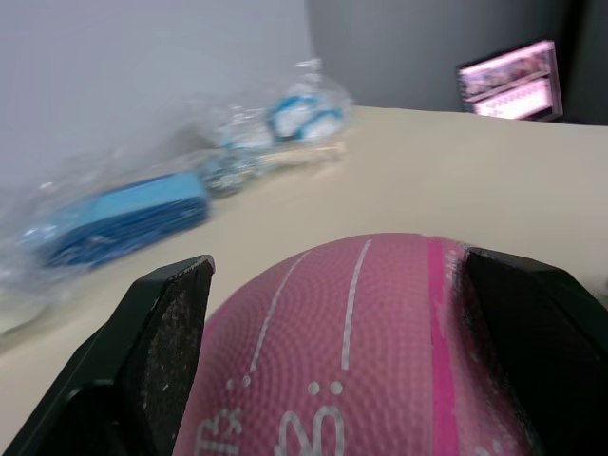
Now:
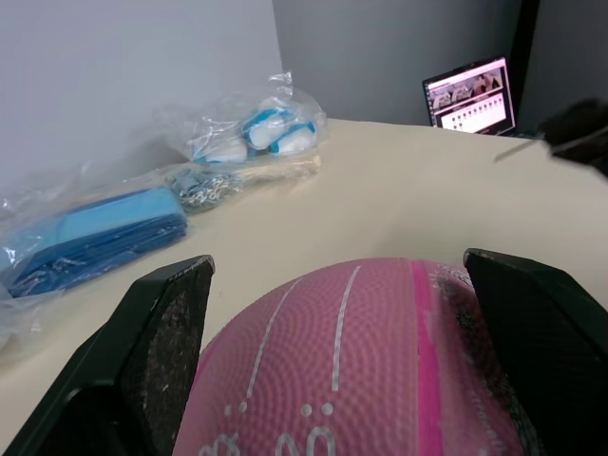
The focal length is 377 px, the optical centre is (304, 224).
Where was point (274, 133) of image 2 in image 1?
[299, 120]
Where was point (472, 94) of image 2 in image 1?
[510, 79]
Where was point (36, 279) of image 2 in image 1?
[71, 254]
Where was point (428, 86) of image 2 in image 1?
[461, 72]
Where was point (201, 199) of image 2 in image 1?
[225, 183]
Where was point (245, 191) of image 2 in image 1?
[269, 176]
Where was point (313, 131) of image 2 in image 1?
[338, 118]
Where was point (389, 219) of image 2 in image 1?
[409, 205]
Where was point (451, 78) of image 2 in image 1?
[488, 62]
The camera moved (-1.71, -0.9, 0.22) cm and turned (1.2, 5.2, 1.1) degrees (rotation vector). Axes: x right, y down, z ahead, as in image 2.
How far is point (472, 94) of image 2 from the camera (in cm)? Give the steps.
Match in image 1: (510, 79)
Lens distortion: small
Corrected for the turn = (510, 79) rotated by (-1.2, -5.2, -1.1) degrees = (464, 91)
Shift in x = 464 - 472 = -8 px, too small to triangulate
Depth by eye ≈ 89.3 cm
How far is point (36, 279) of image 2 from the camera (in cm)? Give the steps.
Match in image 1: (71, 254)
Lens distortion: small
Corrected for the turn = (71, 254) rotated by (-1.2, -5.2, -1.1) degrees = (21, 269)
Shift in x = 21 - 36 = -15 px
Pixels from centre = 21 - 304 = -283 px
Depth = (focal length · move right - pixels from centre · move ahead) / shift = (377 · (-1.71) - (-283) · 0.22) / (-15) = (-644.67 - (-62.26)) / (-15) = -582.41 / (-15) = 38.8 cm
